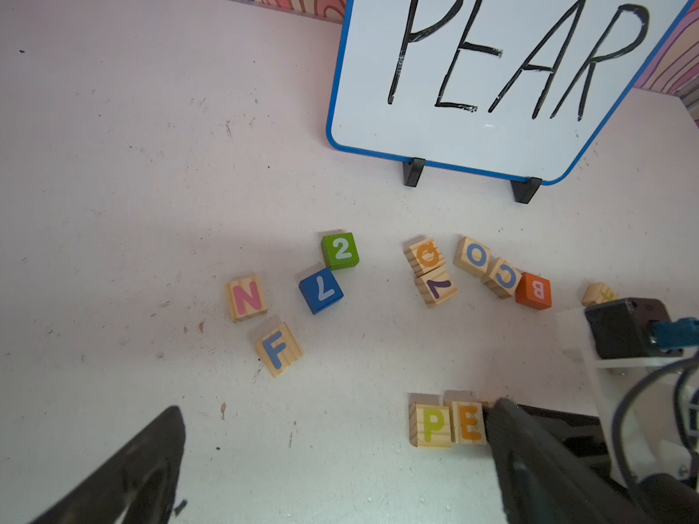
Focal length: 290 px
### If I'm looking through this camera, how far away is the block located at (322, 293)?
I'd say 10.1 in.

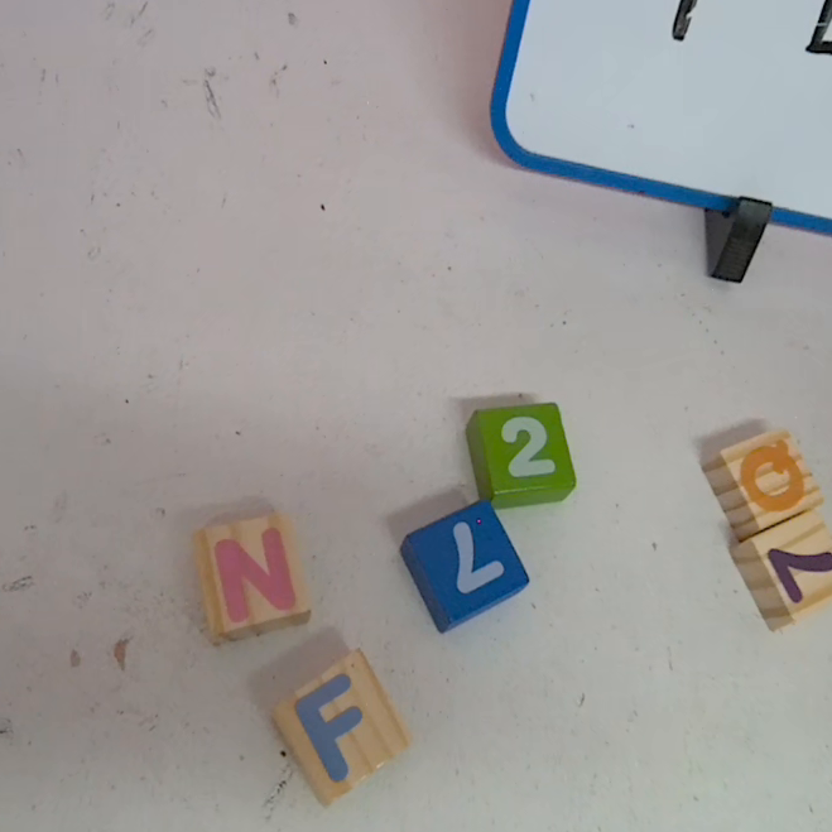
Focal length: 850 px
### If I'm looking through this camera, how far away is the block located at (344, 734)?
I'd say 9.2 in.

